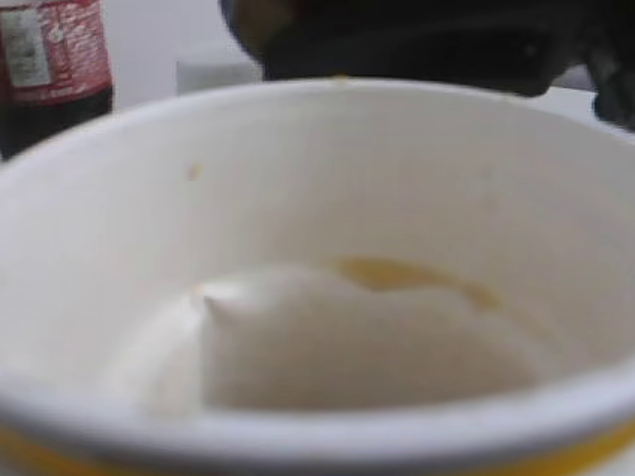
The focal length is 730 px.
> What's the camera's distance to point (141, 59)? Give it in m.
0.514
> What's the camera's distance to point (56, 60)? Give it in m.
0.325
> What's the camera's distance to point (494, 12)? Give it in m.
0.148
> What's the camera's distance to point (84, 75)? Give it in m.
0.338
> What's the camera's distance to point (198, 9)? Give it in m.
0.539
